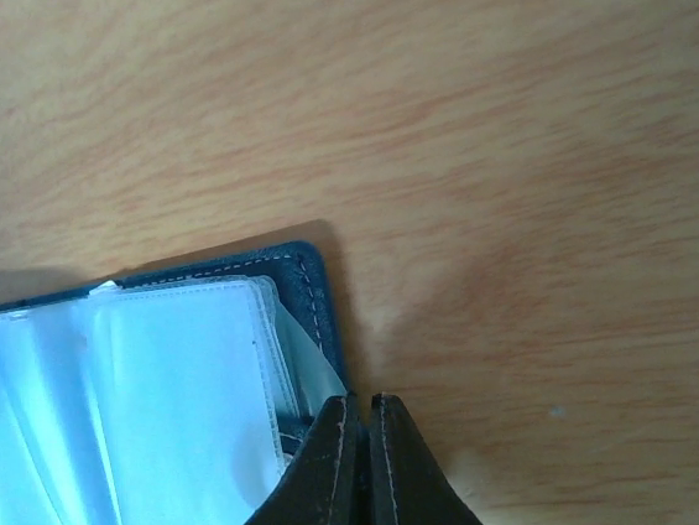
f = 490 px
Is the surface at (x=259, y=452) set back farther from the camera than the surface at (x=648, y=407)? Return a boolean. true
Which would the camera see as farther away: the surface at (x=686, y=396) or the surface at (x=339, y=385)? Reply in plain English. In this photo, of the surface at (x=686, y=396) and the surface at (x=339, y=385), the more distant one is the surface at (x=339, y=385).
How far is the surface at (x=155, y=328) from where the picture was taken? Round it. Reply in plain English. The camera depth at the surface at (x=155, y=328) is 12 cm.
